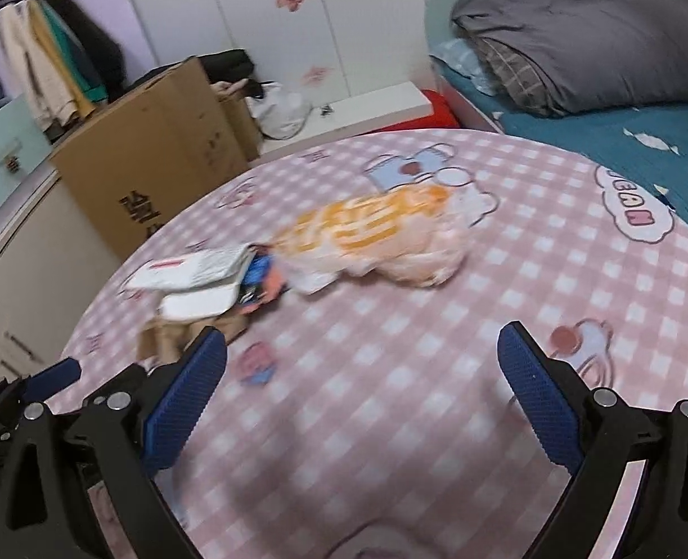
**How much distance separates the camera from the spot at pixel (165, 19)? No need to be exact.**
approx. 38 inches

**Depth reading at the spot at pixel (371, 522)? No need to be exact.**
approx. 5 inches

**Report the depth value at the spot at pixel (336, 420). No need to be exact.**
approx. 7 inches

